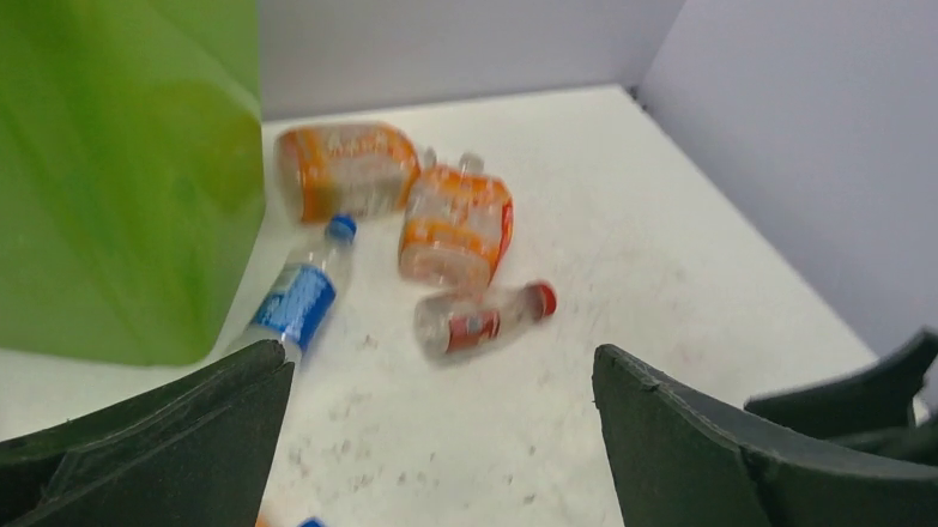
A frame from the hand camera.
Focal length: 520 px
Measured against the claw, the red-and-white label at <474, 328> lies right.
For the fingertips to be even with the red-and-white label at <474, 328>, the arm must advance 201 mm.
